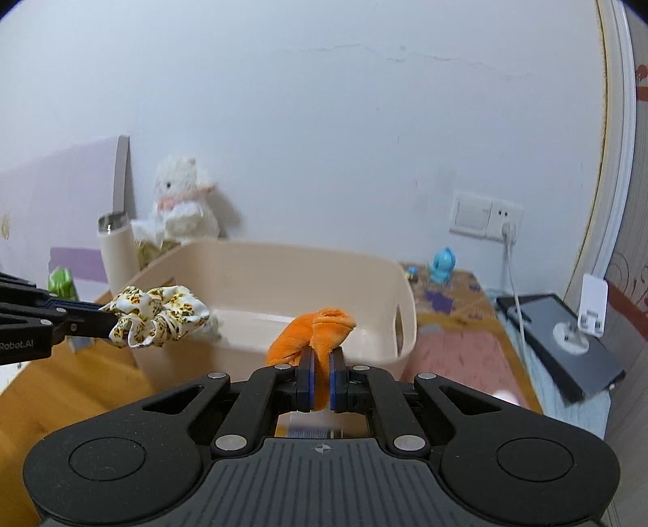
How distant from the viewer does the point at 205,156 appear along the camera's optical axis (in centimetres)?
59.7

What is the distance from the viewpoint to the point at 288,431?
0.836 feet

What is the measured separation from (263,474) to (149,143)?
777mm

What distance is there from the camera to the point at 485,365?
278 mm

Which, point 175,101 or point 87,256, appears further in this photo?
point 87,256

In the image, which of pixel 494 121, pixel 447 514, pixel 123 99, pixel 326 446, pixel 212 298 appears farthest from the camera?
pixel 123 99

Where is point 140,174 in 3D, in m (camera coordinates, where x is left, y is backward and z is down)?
(0.459, -0.631, -0.280)

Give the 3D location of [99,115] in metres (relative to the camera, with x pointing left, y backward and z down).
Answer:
(0.601, -0.555, -0.457)

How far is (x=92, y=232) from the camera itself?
0.624m

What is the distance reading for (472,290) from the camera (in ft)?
1.835

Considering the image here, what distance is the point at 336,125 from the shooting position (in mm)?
537

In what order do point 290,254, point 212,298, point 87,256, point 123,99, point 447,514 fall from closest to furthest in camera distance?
point 447,514 < point 290,254 < point 212,298 < point 123,99 < point 87,256

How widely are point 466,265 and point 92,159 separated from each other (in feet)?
3.175

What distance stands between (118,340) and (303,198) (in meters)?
0.508

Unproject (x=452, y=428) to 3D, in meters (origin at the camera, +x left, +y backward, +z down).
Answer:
(-0.031, -0.061, 0.034)

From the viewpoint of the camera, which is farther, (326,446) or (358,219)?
(358,219)

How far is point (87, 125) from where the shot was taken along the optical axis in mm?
569

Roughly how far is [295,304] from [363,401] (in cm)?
34.0

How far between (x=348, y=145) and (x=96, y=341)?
56.7cm

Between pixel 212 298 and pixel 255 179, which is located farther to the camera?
pixel 255 179

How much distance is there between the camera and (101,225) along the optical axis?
381 millimetres

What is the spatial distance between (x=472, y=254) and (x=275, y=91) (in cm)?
54.6

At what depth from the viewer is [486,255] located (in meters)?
0.618
